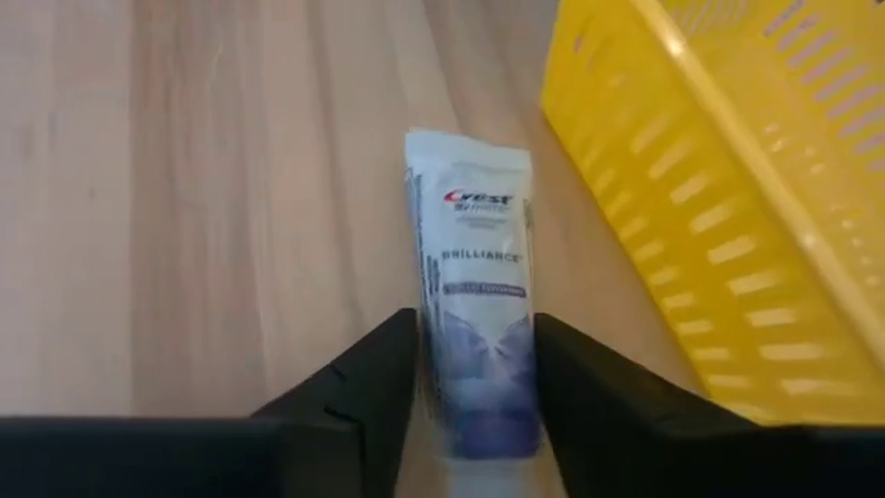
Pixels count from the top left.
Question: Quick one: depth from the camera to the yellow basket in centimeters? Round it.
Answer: 7

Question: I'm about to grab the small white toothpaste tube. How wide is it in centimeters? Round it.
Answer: 2

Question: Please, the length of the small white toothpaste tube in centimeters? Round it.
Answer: 7

